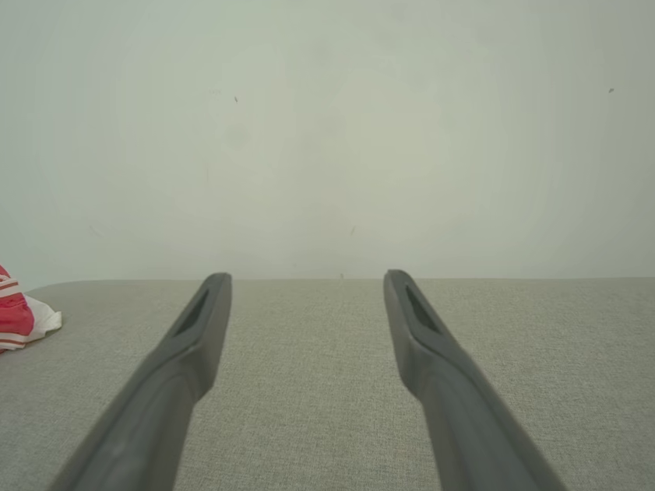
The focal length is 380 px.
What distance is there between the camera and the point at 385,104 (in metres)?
0.60

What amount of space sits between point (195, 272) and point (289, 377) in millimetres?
561

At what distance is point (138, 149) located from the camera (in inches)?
28.89

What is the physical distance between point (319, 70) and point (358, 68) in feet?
0.20

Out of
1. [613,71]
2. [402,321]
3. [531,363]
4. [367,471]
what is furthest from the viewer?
[613,71]

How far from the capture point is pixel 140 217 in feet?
2.60

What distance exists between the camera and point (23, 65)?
72.1 cm

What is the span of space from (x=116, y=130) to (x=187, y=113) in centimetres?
16.4

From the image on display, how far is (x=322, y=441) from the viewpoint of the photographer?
255mm

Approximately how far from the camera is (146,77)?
674mm

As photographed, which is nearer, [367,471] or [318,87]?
[367,471]

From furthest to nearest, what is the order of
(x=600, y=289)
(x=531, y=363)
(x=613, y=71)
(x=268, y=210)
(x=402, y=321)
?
(x=268, y=210), (x=613, y=71), (x=600, y=289), (x=531, y=363), (x=402, y=321)

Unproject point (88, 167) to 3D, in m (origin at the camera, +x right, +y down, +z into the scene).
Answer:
(-0.496, -0.161, 0.774)

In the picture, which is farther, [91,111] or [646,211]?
[91,111]

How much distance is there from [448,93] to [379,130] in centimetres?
11.6

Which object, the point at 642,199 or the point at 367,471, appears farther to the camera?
the point at 642,199

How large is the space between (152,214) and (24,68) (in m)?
0.38

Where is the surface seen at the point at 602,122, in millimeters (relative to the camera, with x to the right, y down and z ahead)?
(395, -177, 547)

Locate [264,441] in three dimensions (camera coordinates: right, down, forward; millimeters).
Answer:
(-43, 134, 260)

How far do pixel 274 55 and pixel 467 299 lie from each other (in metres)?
0.48

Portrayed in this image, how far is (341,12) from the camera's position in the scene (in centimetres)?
56.8

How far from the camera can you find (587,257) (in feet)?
2.04

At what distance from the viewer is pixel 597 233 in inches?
23.84
